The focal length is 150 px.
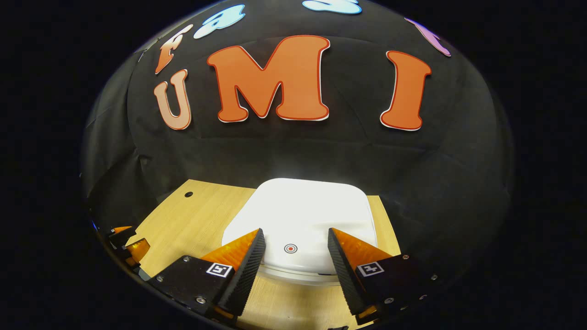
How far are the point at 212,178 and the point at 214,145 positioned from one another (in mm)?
266

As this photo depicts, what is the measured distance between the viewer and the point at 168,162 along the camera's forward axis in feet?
2.047

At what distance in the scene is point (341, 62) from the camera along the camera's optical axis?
0.252 metres

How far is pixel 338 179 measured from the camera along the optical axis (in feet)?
1.780

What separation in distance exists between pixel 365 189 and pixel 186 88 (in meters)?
0.834

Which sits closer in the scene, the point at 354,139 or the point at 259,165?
the point at 354,139

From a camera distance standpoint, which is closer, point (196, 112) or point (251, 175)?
point (196, 112)

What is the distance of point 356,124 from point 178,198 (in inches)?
35.82

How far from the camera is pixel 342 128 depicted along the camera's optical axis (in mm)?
389

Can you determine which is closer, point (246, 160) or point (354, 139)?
point (354, 139)

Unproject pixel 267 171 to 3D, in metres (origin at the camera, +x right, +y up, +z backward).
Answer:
(-0.108, -0.011, -0.572)

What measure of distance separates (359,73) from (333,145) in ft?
0.853

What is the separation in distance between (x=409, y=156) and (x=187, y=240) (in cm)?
90.4

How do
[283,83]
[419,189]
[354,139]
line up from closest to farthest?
1. [283,83]
2. [354,139]
3. [419,189]

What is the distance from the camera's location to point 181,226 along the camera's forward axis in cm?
45.2

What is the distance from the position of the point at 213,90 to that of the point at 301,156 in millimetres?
386

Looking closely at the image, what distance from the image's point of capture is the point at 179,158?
0.620 m

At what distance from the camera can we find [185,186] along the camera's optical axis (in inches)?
27.75

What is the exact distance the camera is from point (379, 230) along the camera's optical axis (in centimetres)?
43.4

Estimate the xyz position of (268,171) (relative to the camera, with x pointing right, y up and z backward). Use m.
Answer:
(-0.104, -0.009, -0.568)

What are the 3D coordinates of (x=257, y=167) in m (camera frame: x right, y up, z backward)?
(-0.146, 0.005, -0.565)

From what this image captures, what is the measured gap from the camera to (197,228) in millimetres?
457

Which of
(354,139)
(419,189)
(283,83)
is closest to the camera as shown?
(283,83)
